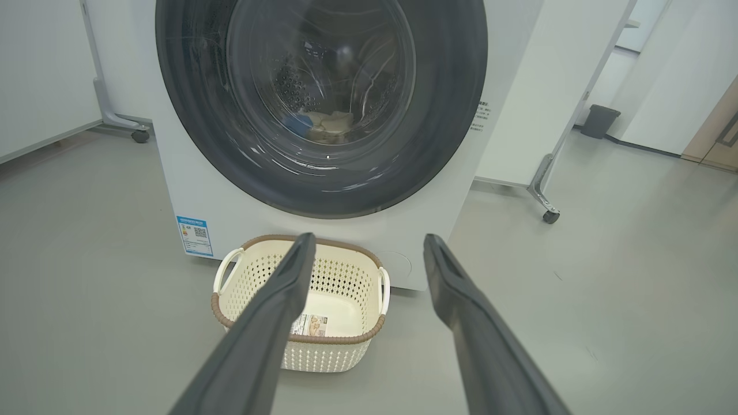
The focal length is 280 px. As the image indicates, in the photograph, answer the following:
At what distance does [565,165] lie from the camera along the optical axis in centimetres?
189.1

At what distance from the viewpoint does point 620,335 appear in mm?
710

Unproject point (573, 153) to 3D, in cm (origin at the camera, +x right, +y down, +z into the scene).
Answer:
(164.1, -39.2, 222.9)

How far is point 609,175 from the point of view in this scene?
1.877 meters

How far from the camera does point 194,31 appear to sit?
394mm

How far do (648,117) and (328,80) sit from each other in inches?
160.58

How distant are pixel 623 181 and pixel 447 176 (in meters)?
2.059

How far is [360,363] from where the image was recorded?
54.3 cm

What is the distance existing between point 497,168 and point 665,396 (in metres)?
0.891

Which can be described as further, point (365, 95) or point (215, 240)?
point (215, 240)

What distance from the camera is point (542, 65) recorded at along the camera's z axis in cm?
102.2

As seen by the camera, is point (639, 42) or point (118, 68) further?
point (639, 42)

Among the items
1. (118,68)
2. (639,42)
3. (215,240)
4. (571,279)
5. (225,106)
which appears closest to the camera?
(225,106)

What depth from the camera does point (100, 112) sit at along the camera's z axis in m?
1.089

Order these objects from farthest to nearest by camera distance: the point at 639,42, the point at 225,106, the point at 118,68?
the point at 639,42 → the point at 118,68 → the point at 225,106

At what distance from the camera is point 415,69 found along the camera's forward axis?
423 mm

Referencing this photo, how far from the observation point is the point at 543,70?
3.381 ft

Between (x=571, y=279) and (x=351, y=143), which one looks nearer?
(x=351, y=143)

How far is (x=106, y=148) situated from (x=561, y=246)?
180.5 cm

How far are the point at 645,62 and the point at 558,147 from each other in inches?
121.40

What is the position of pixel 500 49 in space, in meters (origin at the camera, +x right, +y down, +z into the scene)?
(0.193, -0.226, 0.408)

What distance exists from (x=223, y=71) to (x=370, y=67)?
0.237 meters

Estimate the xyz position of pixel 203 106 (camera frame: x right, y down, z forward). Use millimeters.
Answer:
(-272, -156, 449)
